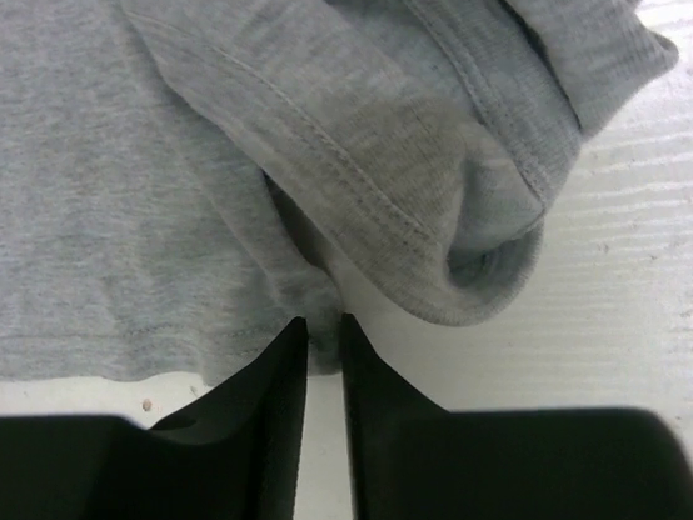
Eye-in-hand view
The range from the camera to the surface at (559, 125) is 3.5 inches.
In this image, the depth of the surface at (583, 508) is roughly 1.2 inches.
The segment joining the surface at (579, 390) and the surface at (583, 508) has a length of 4.7 inches.
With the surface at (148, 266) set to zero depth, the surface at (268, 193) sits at -1.1 inches.
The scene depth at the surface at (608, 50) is 3.0 inches.
